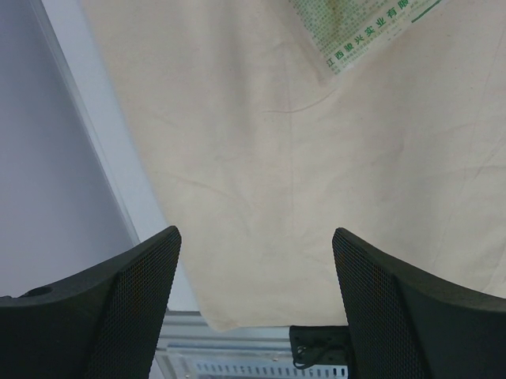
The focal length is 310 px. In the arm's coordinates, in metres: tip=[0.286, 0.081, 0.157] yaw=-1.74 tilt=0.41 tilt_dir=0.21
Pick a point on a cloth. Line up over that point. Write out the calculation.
Cloth: at (261, 158)
Spot straight below the gripper: (282, 140)
Offset right in the picture ≈ -0.019 m
Offset up in the picture ≈ -0.018 m
Picture right, in the arm's axes = (cos(yaw), sin(yaw)) = (cos(-1.74), sin(-1.74)) = (-0.168, -0.986)
Picture up, in the arm's axes = (-sin(yaw), cos(yaw)) = (0.986, -0.168)
Move = offset right · picture right + offset up · picture up = -0.019 · (-0.168, -0.986) + (-0.018) · (0.986, -0.168) = (-0.015, 0.022) m
Target = tip + move = (0.286, 0.081) + (-0.015, 0.022) = (0.271, 0.103) m
Length of the move = √((-0.015)² + 0.022²) = 0.027 m
Lined up already (within 0.02 m)? 0.027 ≥ 0.02, so no
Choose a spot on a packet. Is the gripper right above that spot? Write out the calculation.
Packet: at (356, 32)
Spot straight below the gripper: (282, 140)
Offset right in the picture ≈ 0.048 m
Offset up in the picture ≈ 0.086 m
Picture right, in the arm's axes = (cos(yaw), sin(yaw)) = (cos(-1.74), sin(-1.74)) = (-0.168, -0.986)
Picture up, in the arm's axes = (-sin(yaw), cos(yaw)) = (0.986, -0.168)
Move = offset right · picture right + offset up · picture up = 0.048 · (-0.168, -0.986) + 0.086 · (0.986, -0.168) = (0.077, -0.062) m
Target = tip + move = (0.286, 0.081) + (0.077, -0.062) = (0.363, 0.019) m
Length of the move = √(0.077² + (-0.062)²) = 0.099 m
Lined up (within 0.02 m)? 0.099 ≥ 0.02, so no
